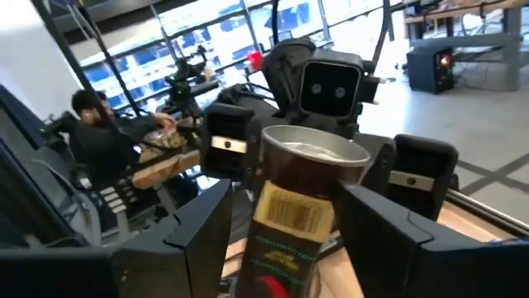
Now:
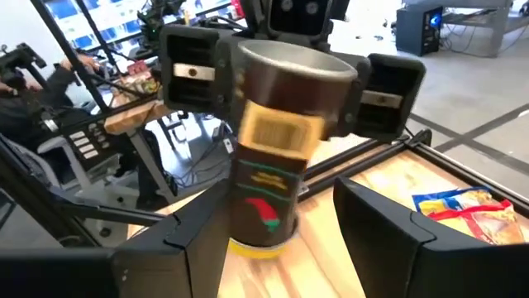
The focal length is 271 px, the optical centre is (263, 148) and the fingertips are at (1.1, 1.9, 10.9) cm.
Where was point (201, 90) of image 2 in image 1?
[233, 160]
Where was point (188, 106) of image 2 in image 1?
[221, 173]
